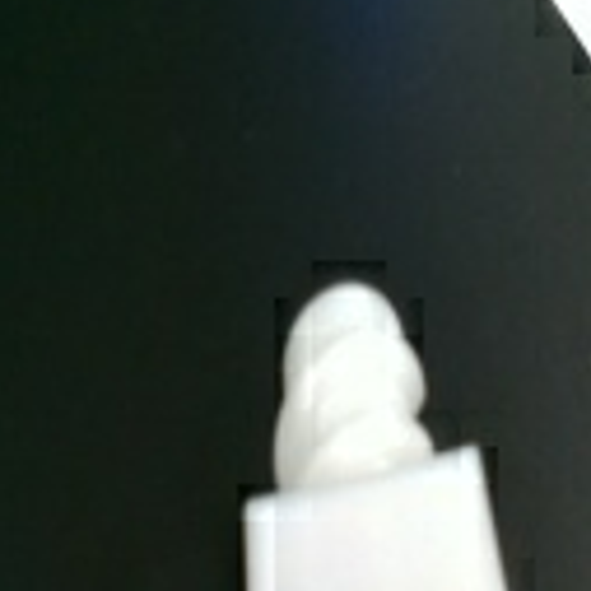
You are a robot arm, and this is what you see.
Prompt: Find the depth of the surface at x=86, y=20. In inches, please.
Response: 8.0

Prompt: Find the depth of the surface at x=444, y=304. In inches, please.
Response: 5.7

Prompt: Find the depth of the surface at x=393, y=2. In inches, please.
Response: 7.6

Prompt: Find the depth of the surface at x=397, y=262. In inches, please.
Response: 6.0

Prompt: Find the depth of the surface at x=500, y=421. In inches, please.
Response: 5.2

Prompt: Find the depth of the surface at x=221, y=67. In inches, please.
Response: 7.4

